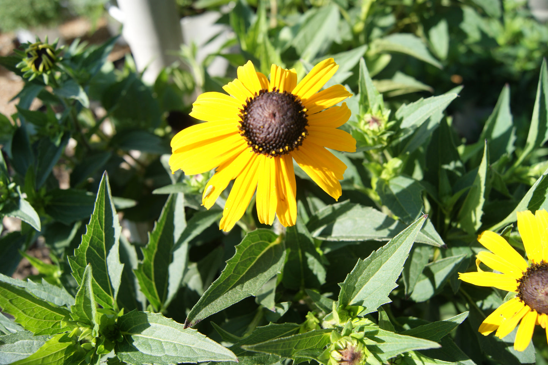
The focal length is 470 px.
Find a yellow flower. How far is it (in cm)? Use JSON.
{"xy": [266, 140], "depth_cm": 14.1}
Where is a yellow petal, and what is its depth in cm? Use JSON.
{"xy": [241, 194], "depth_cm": 14.4}
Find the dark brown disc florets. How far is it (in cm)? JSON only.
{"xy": [273, 123], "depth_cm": 13.9}
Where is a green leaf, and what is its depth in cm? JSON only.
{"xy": [101, 249], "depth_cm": 16.4}
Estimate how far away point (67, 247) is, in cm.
20.4
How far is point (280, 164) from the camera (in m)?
0.147
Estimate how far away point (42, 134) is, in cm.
21.5
